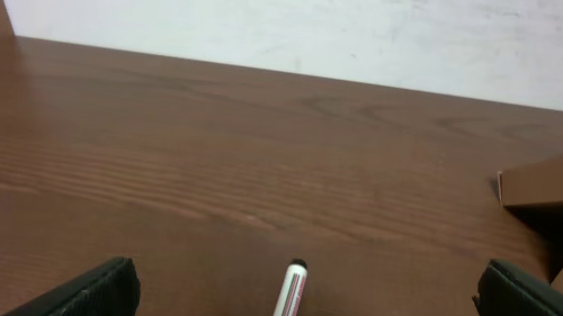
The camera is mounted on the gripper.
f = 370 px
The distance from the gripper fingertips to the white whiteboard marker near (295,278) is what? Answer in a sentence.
Measured at the fingertips, my distance to the white whiteboard marker near (295,278) is 184 millimeters.
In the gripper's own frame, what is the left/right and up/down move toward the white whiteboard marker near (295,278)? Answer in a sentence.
In gripper coordinates, pointing the fingers straight at the white whiteboard marker near (295,278) calls for a shift of 6 millimeters left and 131 millimeters down.
